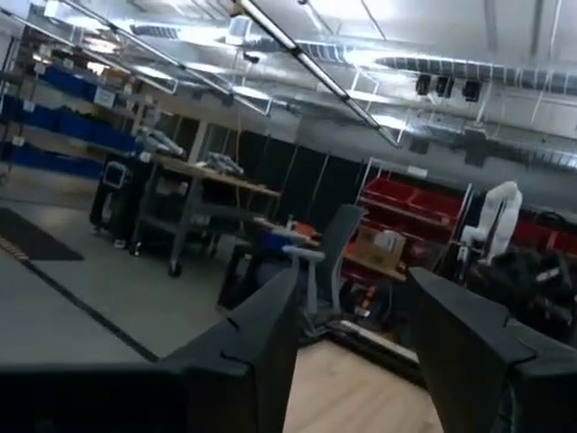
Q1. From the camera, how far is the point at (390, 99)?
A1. around 4.197 meters

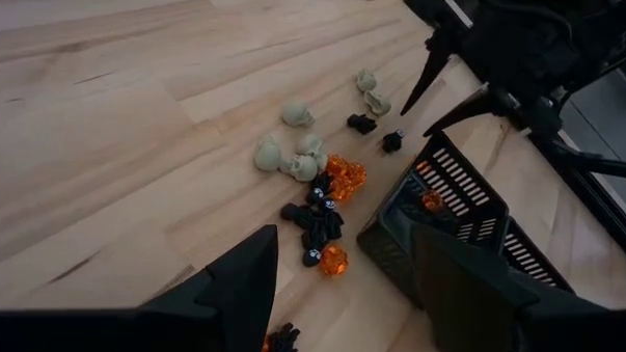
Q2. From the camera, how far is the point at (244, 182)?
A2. around 0.264 meters

